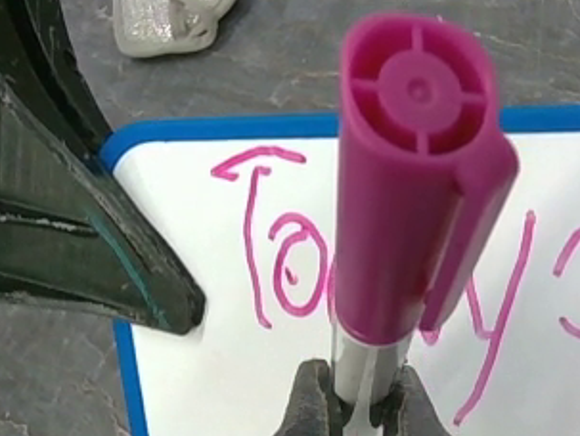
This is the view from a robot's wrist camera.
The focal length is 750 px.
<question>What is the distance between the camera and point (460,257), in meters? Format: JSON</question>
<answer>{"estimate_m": 0.067}</answer>
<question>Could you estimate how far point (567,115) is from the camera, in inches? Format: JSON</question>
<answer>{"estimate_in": 6.3}</answer>
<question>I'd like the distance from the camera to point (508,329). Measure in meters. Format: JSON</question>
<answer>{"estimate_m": 0.174}</answer>
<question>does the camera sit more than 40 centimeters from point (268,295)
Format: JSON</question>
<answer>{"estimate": false}</answer>
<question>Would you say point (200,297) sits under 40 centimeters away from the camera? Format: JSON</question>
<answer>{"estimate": true}</answer>
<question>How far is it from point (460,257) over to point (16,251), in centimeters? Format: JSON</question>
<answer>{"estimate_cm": 17.6}</answer>
